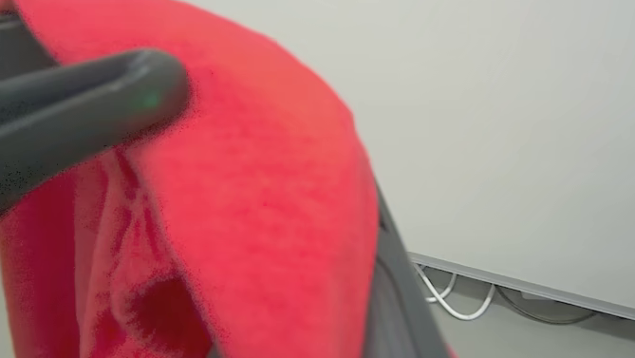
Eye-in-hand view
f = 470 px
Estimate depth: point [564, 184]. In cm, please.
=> 58
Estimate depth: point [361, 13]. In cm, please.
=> 59
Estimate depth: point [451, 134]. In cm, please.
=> 62
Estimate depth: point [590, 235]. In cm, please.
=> 60
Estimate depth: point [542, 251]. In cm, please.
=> 65
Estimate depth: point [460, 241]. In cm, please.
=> 70
